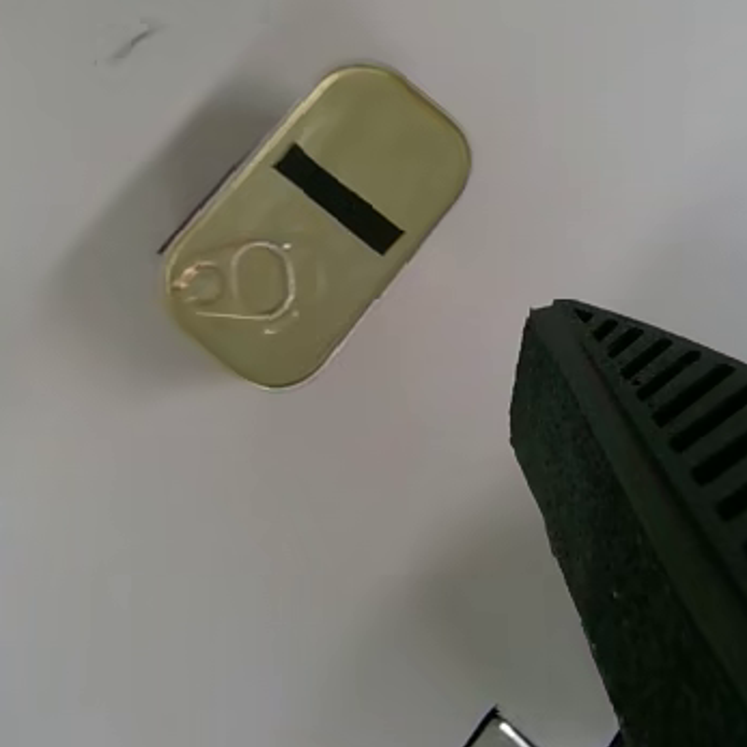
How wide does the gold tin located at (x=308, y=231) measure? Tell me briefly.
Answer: That'd be about 5.4cm.
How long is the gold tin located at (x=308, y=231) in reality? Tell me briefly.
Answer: It measures roughly 9.8cm.
